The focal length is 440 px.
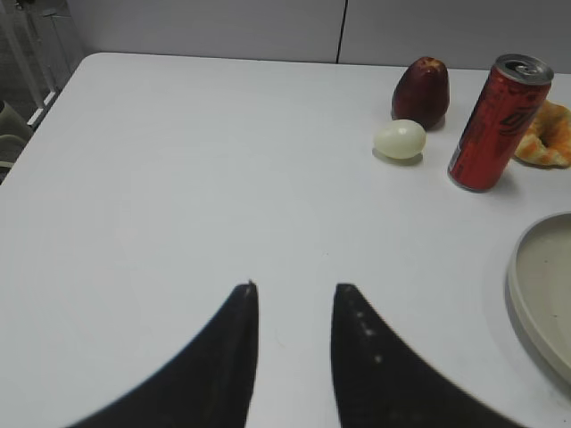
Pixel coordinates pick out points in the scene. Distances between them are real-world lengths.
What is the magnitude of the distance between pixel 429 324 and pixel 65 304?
0.999 ft

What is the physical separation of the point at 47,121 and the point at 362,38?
1.464ft

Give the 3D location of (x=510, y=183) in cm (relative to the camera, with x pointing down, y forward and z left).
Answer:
(-1.8, 49.8, -25.3)

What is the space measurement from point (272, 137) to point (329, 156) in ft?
0.248

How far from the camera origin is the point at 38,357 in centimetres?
34.0

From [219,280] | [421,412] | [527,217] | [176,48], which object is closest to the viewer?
[421,412]

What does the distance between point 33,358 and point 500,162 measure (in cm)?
45.9

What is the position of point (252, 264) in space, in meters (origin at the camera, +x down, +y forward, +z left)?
(0.060, 0.403, 0.030)

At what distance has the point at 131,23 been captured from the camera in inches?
25.37

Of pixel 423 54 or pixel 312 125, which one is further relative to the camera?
pixel 423 54

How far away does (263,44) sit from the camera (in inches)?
26.20

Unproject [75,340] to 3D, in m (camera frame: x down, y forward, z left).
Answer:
(0.111, 0.350, 0.166)

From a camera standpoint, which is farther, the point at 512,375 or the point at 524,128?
the point at 524,128

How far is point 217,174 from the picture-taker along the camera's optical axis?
486 mm

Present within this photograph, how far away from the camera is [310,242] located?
42.2cm

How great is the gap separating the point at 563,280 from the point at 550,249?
33mm

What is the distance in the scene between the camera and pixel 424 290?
15.34 inches

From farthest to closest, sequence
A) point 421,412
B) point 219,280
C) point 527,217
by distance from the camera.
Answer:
point 527,217 → point 219,280 → point 421,412

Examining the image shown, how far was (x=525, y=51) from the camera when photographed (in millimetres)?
675

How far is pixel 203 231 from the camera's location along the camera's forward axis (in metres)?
0.429

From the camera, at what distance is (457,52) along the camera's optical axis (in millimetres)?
677

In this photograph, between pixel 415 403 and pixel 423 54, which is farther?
pixel 423 54

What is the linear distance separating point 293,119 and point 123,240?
265mm
